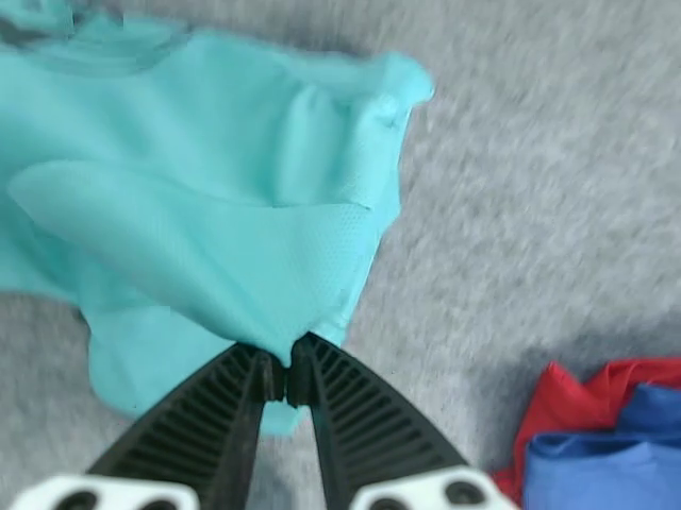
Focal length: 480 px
Estimate the distance from the camera to the spot at pixel (546,67). Give it in mm.
261 mm

Please report the distance between the lens and the spot at pixel (416,480). Give it in mm.
78 mm

Is the spot at pixel (353,463) farther from the camera than the spot at pixel (444,279), or is it the other way around?
the spot at pixel (444,279)

Could you estimate how far the spot at pixel (393,28) is from the camera (mm)?
257 mm

Can you tell if the spot at pixel (351,478) is more than 100 mm away from the camera?
no

Quick one: depth of the spot at pixel (550,332) (mm)?
272 mm

